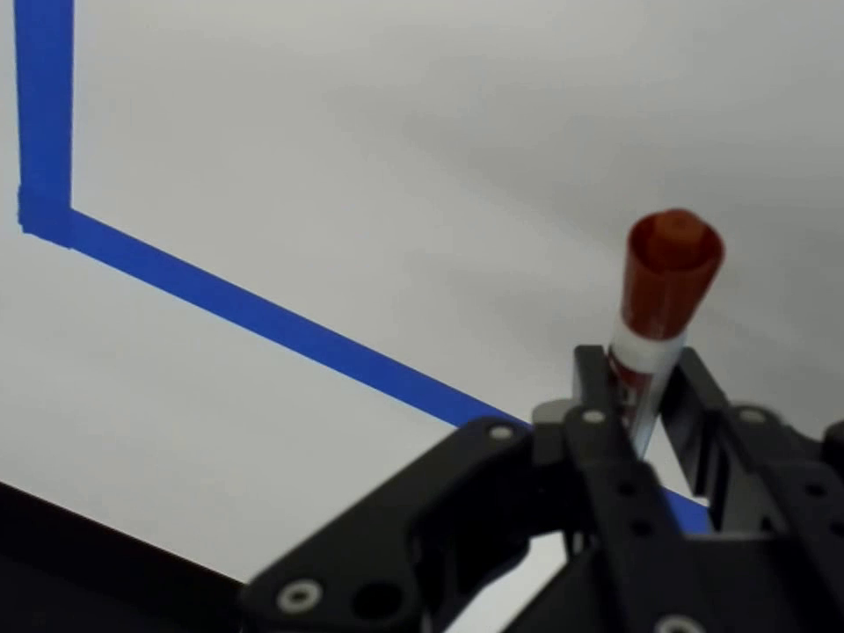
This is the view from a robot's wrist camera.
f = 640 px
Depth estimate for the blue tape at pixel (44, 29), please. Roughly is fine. About 10 inches from the camera.
